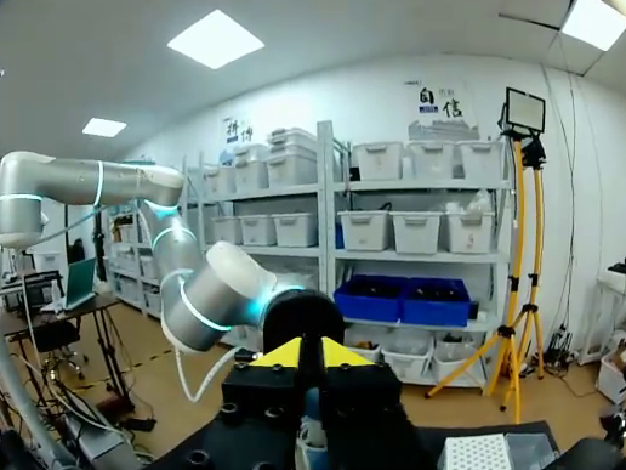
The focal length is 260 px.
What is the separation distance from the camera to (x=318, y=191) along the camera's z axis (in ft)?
5.339

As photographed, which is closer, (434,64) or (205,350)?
(205,350)

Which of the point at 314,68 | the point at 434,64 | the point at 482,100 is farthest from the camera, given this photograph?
the point at 314,68

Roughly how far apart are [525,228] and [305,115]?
2140 millimetres

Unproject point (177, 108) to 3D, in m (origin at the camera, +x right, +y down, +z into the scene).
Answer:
(-1.710, -1.625, 2.646)

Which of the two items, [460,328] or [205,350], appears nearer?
[205,350]

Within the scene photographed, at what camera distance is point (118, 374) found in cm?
104.2

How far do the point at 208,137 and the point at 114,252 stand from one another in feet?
8.020

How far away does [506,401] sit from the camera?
995 millimetres

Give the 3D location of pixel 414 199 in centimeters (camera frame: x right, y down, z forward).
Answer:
(75.1, -26.7, 179.1)

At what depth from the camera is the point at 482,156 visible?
1193 mm

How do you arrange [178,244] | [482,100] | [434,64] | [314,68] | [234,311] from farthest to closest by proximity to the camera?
[314,68]
[434,64]
[482,100]
[178,244]
[234,311]

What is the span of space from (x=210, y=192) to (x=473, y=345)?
7.711 ft

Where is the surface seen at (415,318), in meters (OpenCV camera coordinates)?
(0.599, 0.482, 1.352)

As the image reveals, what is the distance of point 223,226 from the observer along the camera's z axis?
6.739 feet

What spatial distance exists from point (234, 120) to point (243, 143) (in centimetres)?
34.4

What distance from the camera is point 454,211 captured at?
123.5 centimetres

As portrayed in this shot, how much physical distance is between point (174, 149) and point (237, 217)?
194.7 cm

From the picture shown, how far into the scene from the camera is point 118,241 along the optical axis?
114.56 inches

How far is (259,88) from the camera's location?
2430mm

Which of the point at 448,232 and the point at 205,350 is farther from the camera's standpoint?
the point at 448,232

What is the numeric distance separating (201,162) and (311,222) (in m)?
1.193

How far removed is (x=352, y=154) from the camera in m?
1.989
